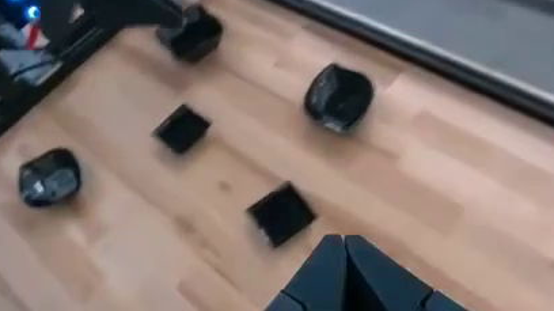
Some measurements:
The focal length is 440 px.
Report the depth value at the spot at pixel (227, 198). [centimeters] 54.7 centimeters
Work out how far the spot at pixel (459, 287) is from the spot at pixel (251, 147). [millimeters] 300 millimeters
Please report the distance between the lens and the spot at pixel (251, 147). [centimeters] 57.9 centimeters
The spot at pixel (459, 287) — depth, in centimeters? 42.2 centimeters
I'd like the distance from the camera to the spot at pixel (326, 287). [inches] 3.0 inches
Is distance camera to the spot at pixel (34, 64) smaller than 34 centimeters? Nope
